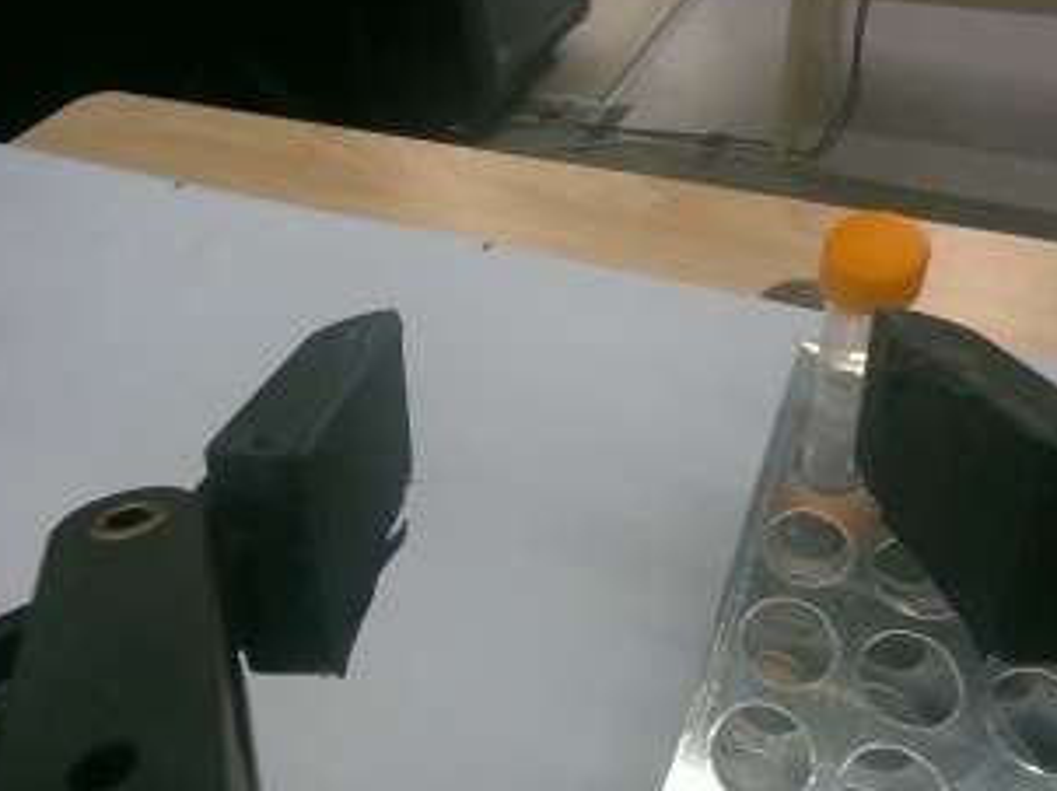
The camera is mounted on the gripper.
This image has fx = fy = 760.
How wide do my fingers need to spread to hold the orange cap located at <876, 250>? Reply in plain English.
From the image, the width of the orange cap located at <876, 250> is estimated at 1.9cm.
